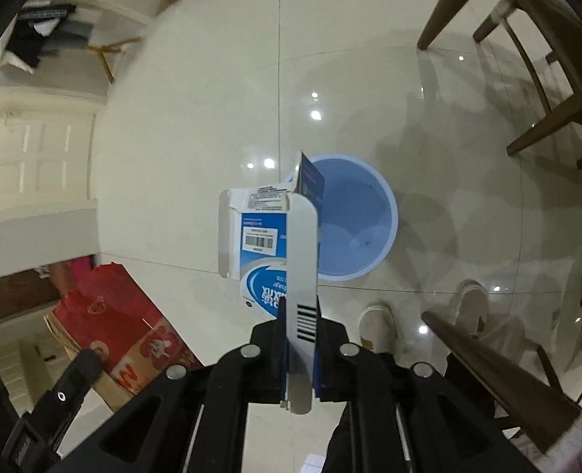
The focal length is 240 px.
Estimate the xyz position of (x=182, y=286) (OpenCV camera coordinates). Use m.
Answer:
(-0.437, 0.200, 0.885)

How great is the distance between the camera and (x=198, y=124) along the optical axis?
2.453 ft

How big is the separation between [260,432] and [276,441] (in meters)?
0.097

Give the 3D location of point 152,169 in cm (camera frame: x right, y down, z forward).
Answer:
(-58.5, -28.6, 86.8)

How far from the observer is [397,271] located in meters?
0.584

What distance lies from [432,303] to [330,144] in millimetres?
514

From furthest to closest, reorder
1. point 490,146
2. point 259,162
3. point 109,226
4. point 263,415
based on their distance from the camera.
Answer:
point 109,226 → point 263,415 → point 259,162 → point 490,146

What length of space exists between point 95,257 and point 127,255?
1.794ft

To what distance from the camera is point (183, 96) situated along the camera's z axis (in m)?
0.761

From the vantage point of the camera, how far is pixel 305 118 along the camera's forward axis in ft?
1.991

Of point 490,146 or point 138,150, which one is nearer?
point 490,146

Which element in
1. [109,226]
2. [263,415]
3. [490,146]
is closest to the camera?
[490,146]

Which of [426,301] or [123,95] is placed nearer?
[426,301]

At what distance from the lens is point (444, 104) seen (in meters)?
0.456

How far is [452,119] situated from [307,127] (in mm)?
397

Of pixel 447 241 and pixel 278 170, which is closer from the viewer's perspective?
pixel 447 241

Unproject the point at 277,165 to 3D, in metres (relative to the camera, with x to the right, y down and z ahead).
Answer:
(-0.038, -0.201, 0.657)

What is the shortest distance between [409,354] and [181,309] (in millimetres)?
885

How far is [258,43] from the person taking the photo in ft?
2.018

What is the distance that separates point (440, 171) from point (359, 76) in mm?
332

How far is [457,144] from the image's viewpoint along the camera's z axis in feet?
1.531

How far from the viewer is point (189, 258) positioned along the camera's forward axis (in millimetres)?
843

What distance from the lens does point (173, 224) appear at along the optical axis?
85.5 cm
